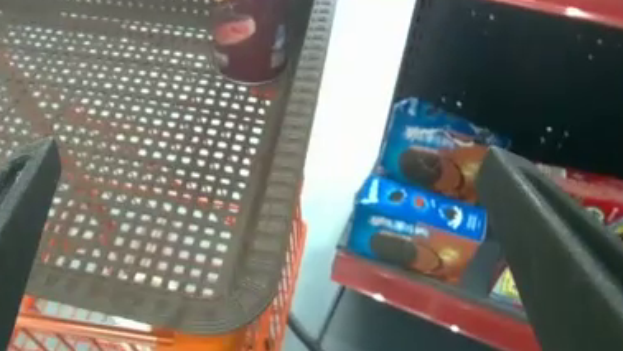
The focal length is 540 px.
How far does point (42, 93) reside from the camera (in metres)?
0.431

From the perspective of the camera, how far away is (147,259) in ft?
1.093

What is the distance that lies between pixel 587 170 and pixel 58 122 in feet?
2.111

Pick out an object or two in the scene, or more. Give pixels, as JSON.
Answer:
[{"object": "basket", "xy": [28, 137]}]

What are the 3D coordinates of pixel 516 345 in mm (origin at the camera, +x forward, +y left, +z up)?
(675, -239, -202)

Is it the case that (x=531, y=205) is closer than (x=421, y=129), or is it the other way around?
(x=531, y=205)

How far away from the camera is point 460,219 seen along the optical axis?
24.33 inches

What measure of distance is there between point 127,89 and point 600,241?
0.404 meters

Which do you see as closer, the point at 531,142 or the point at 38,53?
the point at 38,53

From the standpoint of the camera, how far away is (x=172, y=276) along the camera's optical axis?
1.070 feet

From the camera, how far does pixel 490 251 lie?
2.154 feet

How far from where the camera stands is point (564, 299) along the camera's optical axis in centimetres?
10.4

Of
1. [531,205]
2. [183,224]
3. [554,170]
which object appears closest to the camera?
[531,205]

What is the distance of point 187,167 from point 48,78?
0.167 metres

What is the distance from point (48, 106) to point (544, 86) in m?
0.572

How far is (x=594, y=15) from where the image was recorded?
37.3cm

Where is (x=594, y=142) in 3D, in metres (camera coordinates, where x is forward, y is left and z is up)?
(0.719, -0.340, 0.039)

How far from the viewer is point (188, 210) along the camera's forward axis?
363mm
